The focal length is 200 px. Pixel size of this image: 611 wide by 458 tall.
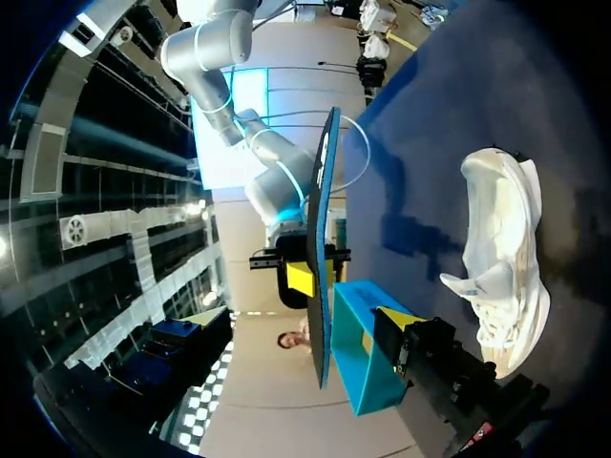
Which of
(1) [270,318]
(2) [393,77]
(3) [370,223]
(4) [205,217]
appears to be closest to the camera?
(2) [393,77]

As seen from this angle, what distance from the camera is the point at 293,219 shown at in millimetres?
423

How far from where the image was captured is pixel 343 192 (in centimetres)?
224.1

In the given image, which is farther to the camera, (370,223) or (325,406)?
(325,406)

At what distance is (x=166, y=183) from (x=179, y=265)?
2826 millimetres

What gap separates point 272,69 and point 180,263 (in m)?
6.585

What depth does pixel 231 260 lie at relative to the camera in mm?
2417

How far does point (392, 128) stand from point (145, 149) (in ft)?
20.368

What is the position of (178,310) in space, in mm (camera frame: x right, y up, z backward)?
(-4524, -2763, -5878)

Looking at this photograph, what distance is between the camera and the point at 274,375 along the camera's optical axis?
1.807 metres

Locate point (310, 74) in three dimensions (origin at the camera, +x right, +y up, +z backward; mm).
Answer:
(80, 1817, -1782)

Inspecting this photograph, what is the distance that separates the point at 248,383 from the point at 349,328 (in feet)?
5.791

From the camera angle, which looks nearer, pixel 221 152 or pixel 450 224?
pixel 450 224

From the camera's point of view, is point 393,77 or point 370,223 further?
point 370,223

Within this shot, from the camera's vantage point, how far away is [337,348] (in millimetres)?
722

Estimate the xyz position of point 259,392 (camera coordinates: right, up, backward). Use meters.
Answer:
(-0.465, -1.659, -1.592)

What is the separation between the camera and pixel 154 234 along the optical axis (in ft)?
15.814

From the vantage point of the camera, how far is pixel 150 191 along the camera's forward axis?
14.734 feet

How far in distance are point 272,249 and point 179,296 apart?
7498 mm

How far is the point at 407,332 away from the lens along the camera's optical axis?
7.0cm

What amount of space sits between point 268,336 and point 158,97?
6.844 metres

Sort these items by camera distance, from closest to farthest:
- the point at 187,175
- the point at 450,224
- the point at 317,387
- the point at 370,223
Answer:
the point at 450,224
the point at 370,223
the point at 317,387
the point at 187,175

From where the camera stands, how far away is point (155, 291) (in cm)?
478.2
